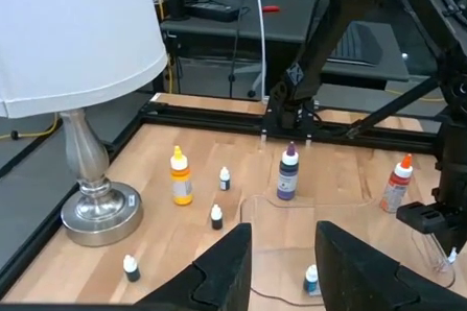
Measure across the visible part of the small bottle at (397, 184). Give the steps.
Physical size ≈ 11.5 cm
Edge pixels: (387, 212), (408, 155)
Apparent size = √((408 - 387)² + (212 - 155)²) = 61 px
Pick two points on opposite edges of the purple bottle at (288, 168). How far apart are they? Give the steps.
Physical size ≈ 11.5 cm
Edge pixels: (285, 200), (292, 142)
Apparent size = √((292 - 285)² + (200 - 142)²) = 58 px
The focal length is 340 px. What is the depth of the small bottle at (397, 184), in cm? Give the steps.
Distance from the camera = focal length × physical size / apparent size = 340 × 11.5 / 61 = 64.1 cm
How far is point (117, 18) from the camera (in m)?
0.336
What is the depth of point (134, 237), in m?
0.569
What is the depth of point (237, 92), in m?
2.743
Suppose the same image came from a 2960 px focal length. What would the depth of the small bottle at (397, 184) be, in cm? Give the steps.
Distance from the camera = focal length × physical size / apparent size = 2960 × 11.5 / 61 = 558.0 cm
